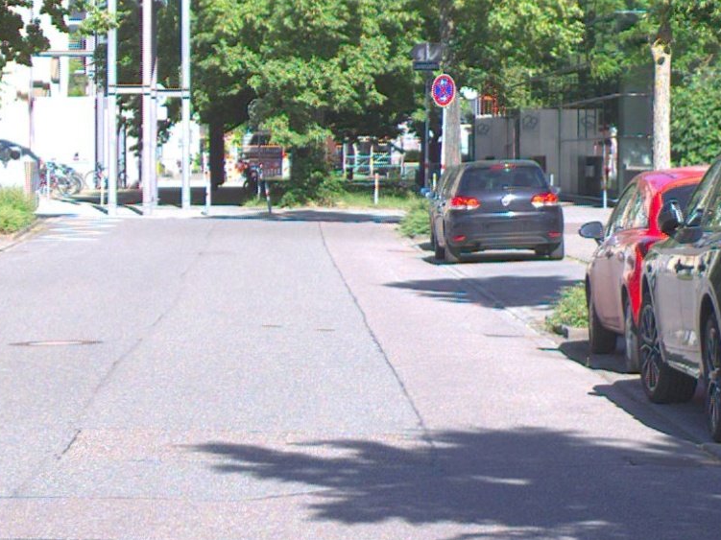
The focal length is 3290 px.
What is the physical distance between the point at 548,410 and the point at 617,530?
21.5ft

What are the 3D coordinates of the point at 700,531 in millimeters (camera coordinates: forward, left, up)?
(14319, -1478, -1129)

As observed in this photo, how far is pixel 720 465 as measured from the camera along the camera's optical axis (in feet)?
58.3

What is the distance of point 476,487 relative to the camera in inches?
634

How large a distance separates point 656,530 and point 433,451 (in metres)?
3.84

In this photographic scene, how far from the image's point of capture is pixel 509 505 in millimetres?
15265

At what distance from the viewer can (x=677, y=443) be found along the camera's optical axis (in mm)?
18920

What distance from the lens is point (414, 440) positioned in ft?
61.9

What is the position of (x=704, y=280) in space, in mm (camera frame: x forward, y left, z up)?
(19550, -2040, -64)

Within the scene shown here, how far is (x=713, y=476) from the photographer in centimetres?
1706

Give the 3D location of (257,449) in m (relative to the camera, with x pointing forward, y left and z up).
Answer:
(17.91, 0.56, -0.97)

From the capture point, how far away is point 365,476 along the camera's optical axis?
16624 millimetres

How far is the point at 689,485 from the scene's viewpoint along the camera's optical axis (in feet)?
53.7

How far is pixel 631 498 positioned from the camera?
51.4 ft
